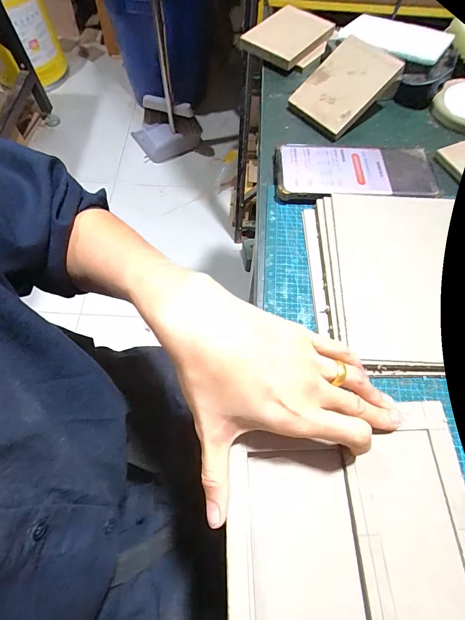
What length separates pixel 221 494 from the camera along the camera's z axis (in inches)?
8.00

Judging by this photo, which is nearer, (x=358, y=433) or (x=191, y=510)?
(x=358, y=433)

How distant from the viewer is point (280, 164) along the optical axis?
338mm

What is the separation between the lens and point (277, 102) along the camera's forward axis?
1.321 ft

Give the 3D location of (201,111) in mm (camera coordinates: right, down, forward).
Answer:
(-143, -924, 1502)

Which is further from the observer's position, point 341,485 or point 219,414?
point 341,485

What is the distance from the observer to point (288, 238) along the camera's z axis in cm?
31.6

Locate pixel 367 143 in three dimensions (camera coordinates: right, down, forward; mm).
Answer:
(155, -191, 370)

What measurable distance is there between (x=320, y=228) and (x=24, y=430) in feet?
0.935

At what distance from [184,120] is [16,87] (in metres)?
0.836

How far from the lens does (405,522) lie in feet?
0.715

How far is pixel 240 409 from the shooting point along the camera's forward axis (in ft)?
0.642

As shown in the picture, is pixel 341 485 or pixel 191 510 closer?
pixel 341 485

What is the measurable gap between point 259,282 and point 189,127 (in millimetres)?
1324

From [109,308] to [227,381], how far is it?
3.328ft

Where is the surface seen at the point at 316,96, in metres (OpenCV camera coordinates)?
(0.098, -0.249, 0.377)

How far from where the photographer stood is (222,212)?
133.3 centimetres

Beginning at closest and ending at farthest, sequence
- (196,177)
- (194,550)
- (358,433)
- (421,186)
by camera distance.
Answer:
(358,433) → (421,186) → (194,550) → (196,177)

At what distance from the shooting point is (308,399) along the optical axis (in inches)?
7.80

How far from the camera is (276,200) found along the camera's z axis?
0.332 meters

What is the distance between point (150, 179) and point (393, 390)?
1.421 metres

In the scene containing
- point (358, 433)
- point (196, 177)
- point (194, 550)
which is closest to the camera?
point (358, 433)

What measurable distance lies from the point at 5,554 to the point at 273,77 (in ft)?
1.769
